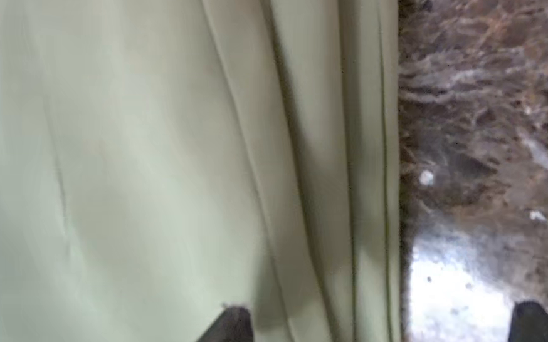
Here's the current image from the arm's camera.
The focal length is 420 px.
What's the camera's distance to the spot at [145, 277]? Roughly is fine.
14 cm
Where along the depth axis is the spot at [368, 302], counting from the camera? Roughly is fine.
12 cm
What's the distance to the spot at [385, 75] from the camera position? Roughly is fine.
10 cm
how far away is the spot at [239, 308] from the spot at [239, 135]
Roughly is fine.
4 cm
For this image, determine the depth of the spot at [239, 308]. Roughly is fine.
10 cm
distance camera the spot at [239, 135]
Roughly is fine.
11 cm
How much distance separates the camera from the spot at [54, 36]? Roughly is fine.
13 cm
